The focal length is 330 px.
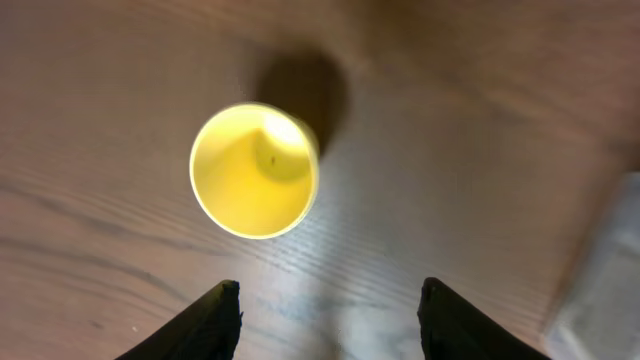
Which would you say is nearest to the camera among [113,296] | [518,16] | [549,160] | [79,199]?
[518,16]

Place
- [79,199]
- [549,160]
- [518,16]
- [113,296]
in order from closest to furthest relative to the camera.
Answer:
1. [518,16]
2. [549,160]
3. [79,199]
4. [113,296]

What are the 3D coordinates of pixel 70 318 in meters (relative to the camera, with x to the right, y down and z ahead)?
(-0.260, 0.142, 0.331)

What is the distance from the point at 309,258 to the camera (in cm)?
28.5

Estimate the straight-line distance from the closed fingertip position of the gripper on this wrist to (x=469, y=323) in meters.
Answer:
0.043

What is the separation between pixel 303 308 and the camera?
29.8 centimetres

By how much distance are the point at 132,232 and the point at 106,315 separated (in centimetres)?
10.2

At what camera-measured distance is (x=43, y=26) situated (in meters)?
0.260

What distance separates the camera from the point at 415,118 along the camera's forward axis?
0.247m

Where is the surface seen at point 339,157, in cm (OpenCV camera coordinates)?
(1.3, -1.9, 26.1)

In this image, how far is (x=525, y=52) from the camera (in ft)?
0.748

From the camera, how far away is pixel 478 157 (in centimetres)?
24.9

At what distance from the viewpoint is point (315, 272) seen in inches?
11.34

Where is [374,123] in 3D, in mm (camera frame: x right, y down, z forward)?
(40, -44, 251)

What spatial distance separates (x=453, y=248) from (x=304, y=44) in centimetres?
20.2

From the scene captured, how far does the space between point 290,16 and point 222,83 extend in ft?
0.240

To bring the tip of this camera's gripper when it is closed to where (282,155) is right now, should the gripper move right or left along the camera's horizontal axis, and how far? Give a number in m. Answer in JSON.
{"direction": "left", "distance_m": 0.032}

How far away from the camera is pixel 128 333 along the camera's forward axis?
32.8 centimetres

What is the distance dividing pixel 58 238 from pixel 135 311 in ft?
0.332

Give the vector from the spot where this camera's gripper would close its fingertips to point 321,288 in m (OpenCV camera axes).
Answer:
(0.000, 0.063, 0.196)

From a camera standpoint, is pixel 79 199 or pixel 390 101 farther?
pixel 79 199

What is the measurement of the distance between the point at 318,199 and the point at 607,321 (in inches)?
8.41

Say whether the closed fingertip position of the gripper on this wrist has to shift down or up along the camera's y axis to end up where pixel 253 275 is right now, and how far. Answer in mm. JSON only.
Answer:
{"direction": "down", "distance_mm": 52}

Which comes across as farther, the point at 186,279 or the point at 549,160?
the point at 186,279

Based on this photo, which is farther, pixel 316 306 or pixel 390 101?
pixel 316 306

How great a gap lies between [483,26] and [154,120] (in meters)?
0.264

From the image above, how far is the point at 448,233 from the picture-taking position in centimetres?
26.6
